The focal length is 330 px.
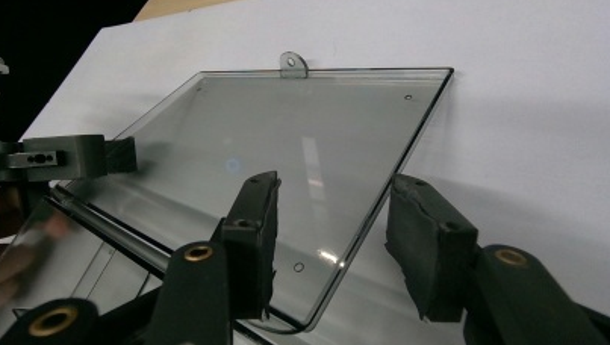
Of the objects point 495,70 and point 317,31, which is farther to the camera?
point 317,31

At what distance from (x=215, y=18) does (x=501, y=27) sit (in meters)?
0.233

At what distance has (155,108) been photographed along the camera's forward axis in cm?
26.3

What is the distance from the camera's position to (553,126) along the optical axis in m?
0.117

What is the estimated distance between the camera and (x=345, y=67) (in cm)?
18.2

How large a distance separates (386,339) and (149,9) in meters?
0.501

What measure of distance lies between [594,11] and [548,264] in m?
0.103

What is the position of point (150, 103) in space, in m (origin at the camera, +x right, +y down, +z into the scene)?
(-0.130, -0.058, 0.275)

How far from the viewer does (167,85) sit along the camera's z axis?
276mm

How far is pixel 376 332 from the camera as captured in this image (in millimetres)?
112

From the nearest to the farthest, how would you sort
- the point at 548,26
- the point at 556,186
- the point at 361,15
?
the point at 556,186 < the point at 548,26 < the point at 361,15

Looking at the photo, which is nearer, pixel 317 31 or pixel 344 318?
pixel 344 318

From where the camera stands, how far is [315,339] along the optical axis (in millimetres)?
120

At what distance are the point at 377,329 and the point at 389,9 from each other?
6.55 inches

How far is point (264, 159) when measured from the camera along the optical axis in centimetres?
17.6

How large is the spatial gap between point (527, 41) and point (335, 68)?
0.090 metres

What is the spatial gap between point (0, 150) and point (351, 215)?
7.21 inches

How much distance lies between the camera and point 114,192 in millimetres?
224

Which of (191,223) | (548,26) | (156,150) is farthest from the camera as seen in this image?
(156,150)

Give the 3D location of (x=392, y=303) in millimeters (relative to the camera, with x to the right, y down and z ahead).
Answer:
(30, 45, 114)

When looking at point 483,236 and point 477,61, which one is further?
point 477,61

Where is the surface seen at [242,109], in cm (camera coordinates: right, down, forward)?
(-3.9, -3.9, 20.5)

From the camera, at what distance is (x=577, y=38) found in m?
0.127
